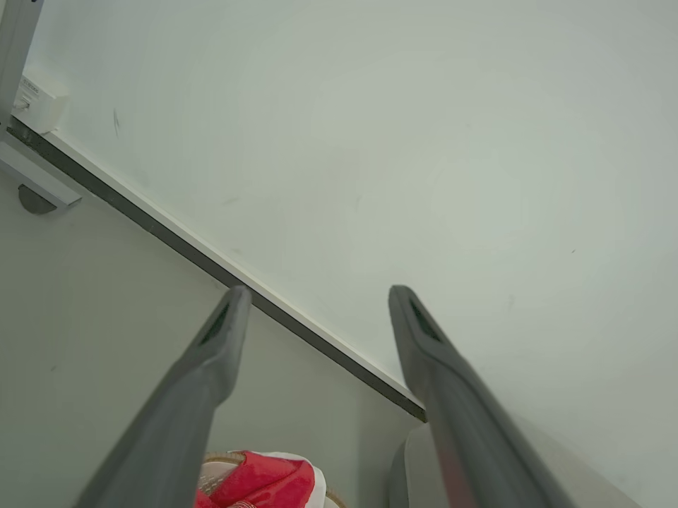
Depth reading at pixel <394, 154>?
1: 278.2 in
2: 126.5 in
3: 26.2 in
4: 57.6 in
3
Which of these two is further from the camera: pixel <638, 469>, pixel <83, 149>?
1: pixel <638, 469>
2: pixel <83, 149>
1
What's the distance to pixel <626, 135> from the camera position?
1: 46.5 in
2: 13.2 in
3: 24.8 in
3
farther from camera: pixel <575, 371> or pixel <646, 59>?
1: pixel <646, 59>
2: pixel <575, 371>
2
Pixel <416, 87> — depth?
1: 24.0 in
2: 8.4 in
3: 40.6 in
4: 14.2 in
1
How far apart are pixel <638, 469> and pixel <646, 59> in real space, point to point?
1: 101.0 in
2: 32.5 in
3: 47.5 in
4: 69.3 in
3
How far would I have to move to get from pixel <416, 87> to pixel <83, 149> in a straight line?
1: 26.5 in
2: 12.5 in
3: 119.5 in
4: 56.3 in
1
